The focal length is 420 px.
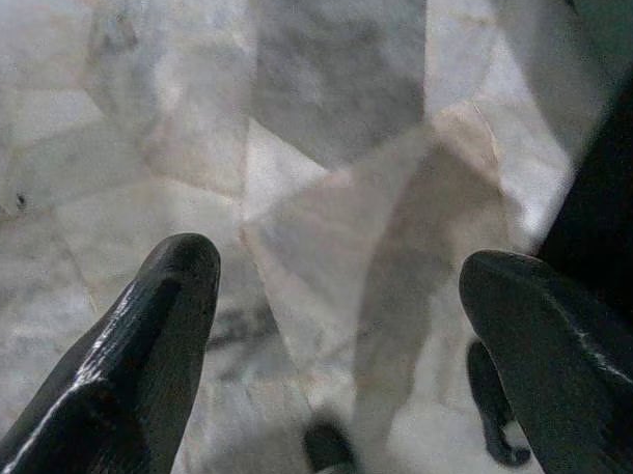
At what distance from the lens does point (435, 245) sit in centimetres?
69.1

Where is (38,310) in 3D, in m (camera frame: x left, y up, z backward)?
(0.442, -0.117, -0.668)

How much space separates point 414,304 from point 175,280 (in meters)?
0.635

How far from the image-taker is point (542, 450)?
0.238ft

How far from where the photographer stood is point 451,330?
66.9cm

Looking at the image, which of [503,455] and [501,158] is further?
[501,158]

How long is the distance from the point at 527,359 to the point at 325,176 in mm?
641

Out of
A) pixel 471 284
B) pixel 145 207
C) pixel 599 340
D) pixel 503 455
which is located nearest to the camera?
pixel 599 340

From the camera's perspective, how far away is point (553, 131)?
0.727m

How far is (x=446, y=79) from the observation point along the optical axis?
0.734m

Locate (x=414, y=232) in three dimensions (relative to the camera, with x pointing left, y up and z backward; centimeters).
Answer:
(-16.1, 0.7, -69.4)

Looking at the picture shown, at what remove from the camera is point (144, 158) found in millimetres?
710

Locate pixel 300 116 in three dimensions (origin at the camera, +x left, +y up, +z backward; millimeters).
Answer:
(28, 206, -720)

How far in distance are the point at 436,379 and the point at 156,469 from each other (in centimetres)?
65.4

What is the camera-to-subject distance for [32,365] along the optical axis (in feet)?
2.147

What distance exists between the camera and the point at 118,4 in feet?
2.474

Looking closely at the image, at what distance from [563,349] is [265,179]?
0.660m

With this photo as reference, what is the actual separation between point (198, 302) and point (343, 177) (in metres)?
0.637

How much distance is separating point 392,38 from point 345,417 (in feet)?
2.112

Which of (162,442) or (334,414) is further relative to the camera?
(334,414)

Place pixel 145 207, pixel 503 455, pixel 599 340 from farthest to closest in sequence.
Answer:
pixel 145 207 > pixel 503 455 > pixel 599 340

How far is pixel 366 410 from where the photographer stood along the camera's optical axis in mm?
649
